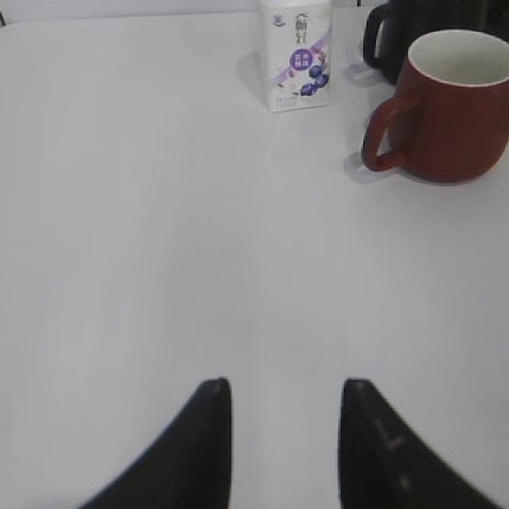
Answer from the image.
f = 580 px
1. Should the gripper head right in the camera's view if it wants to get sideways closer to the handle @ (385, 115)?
yes
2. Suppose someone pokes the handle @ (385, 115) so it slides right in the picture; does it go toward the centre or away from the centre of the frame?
away from the centre
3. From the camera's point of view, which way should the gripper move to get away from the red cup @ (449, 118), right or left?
left
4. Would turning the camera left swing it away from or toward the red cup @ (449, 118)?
away from
